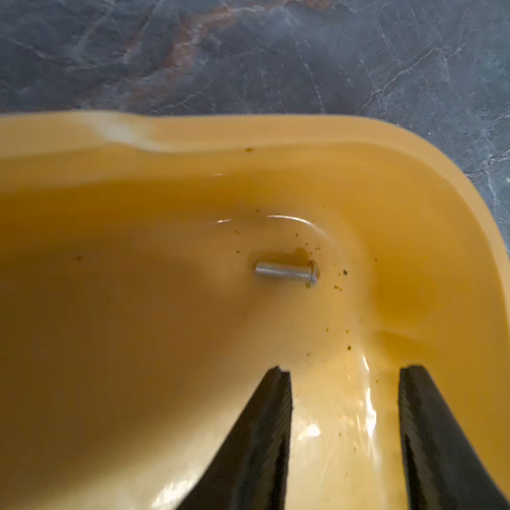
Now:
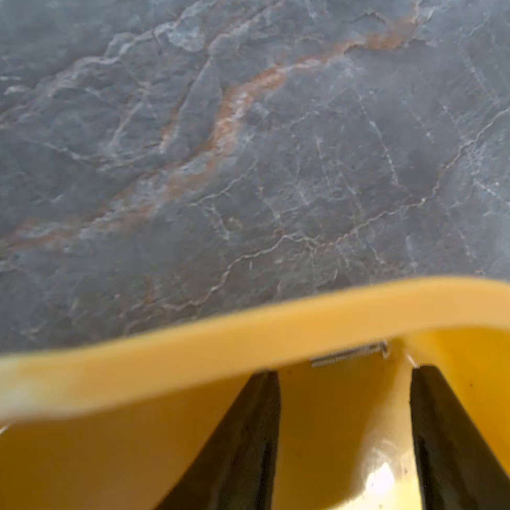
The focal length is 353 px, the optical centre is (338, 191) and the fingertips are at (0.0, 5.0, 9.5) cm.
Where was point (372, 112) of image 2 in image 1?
[306, 56]
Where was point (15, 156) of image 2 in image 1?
out of view
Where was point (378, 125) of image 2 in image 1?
[310, 67]
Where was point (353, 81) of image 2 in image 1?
[291, 29]
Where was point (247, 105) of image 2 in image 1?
[203, 34]
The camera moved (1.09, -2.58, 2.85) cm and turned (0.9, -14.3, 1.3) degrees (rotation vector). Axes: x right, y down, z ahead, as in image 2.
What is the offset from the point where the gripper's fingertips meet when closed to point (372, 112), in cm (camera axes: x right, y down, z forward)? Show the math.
Same point in image 1: (306, 56)
Lens distortion: small, but non-square pixels can throw off triangulation
Depth by eye ≈ 11.9 cm
Right of the camera ≈ 1.1 cm
Down from the camera ≈ -2.5 cm
From the fingertips = (right, down, depth) - fingertips = (1.1, -2.5, 11.9) - (0.0, 5.0, 9.5) = (1.1, -7.5, 2.4) cm
Would closing now pinch that exact spot? no
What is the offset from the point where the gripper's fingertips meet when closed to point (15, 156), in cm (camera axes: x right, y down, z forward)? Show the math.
Same point in image 1: out of view, so can't triangulate
Depth by eye ≈ 9.2 cm
Right of the camera = (x - centre x) * depth / focal length = (15 - 338) * 9.2 / 353 = -8.4 cm
Down from the camera = (y - centre y) * depth / focal length = (156 - 191) * 9.2 / 353 = -0.9 cm
From the fingertips = (right, down, depth) - fingertips = (-8.4, -0.9, 9.2) - (0.0, 5.0, 9.5) = (-8.4, -5.9, -0.3) cm
Would closing now pinch that exact spot? no
